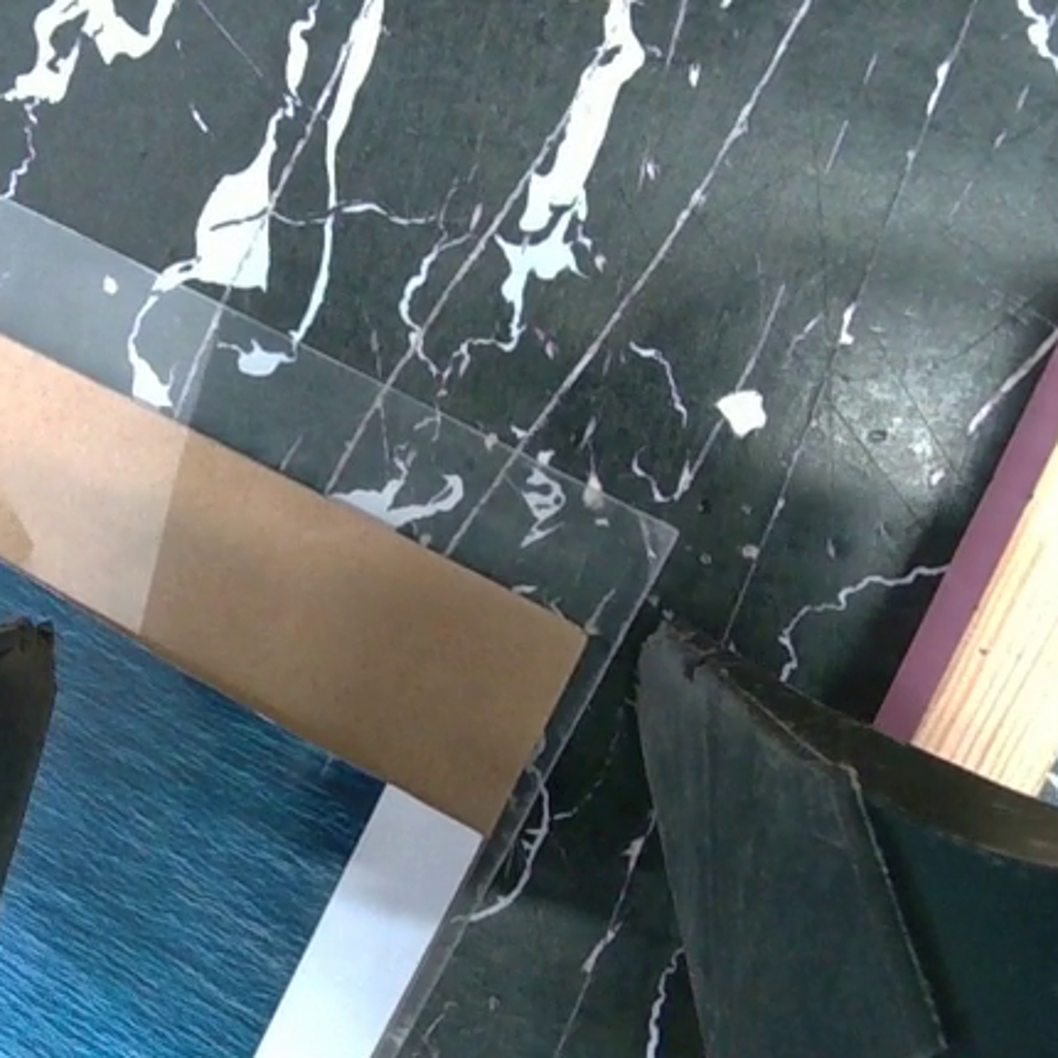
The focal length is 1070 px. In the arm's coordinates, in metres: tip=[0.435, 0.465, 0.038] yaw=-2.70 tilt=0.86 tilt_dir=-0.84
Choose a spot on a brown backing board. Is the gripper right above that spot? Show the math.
Brown backing board: pixel (279, 594)
Going straight down, the gripper lands at: (367, 629)
Offset right in the image ≈ -0.014 m
Offset up in the image ≈ 0.005 m
Image right, in the arm's axes = (cos(yaw), sin(yaw)) = (cos(-2.70), sin(-2.70)) = (-0.904, -0.427)
Image up, in the arm's axes = (-sin(yaw), cos(yaw)) = (0.427, -0.904)
Move = offset right × image right + offset up × image up = -0.014 × (-0.904, -0.427) + 0.005 × (0.427, -0.904) = (0.015, 0.001) m
Target = tip + move = (0.435, 0.465) + (0.015, 0.001) = (0.450, 0.466) m
Distance to move = √(0.015² + 0.001²) = 0.015 m
Lined up (within 0.02 m)? 0.015 < 0.02, so yes
